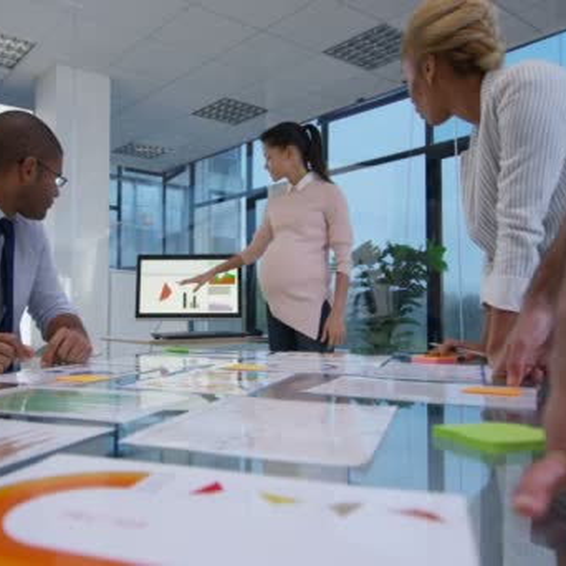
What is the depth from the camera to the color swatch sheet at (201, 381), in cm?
93.8
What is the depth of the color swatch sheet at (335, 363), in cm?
129.9
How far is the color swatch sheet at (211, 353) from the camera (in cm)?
159.5
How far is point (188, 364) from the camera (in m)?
1.31
